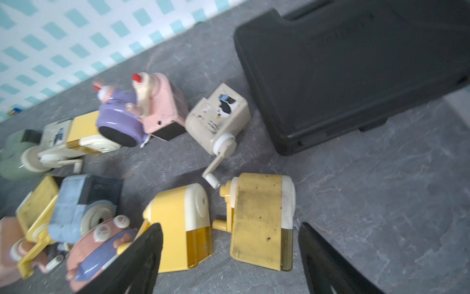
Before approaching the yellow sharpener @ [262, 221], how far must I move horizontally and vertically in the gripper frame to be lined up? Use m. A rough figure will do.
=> 0.03 m to the right / 0.05 m down
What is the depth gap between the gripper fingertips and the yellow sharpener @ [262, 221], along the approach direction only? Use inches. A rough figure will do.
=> Around 2 in
